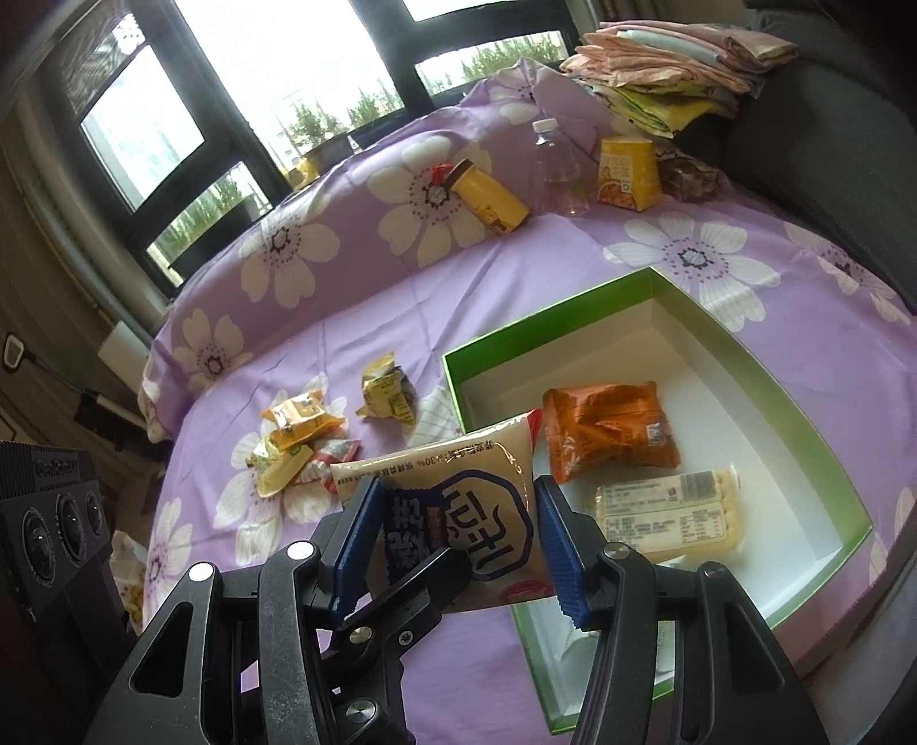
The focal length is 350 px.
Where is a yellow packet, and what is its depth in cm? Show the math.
Pixel: (387, 389)
Opposite edges: (385, 417), (394, 358)
Apparent size = √((394 − 385)² + (417 − 358)²) = 60 px
Physical size ≈ 6.0 cm
Depth = focal length × physical size ÷ apparent size = 350 × 6.0 ÷ 60 = 35.0 cm
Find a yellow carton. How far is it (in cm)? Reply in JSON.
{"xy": [629, 174], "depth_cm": 41.7}
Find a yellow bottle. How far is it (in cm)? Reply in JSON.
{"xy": [482, 192], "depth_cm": 49.9}
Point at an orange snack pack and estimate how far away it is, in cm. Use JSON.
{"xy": [594, 425], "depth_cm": 23.4}
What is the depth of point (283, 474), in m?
0.354
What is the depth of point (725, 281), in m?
0.312
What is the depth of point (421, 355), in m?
0.413
